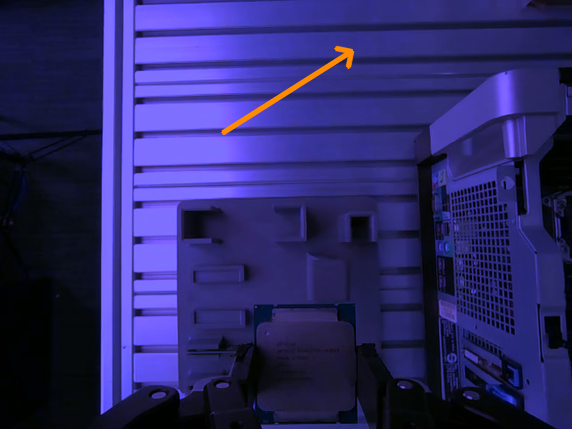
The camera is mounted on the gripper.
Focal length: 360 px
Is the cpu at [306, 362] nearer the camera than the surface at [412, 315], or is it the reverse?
the cpu at [306, 362]
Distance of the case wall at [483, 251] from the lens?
approx. 28.1 cm
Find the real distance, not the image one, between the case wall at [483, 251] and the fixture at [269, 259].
approx. 20.3 cm
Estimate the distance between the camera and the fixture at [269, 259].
approx. 38.4 cm
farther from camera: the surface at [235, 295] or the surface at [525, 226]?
the surface at [235, 295]
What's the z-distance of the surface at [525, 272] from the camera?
approx. 22.9 cm
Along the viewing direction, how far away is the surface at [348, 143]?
approx. 39.7 cm
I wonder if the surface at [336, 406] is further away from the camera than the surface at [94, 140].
no
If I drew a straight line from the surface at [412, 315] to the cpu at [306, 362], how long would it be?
approx. 27.0 cm
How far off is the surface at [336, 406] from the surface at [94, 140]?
approx. 135.7 cm
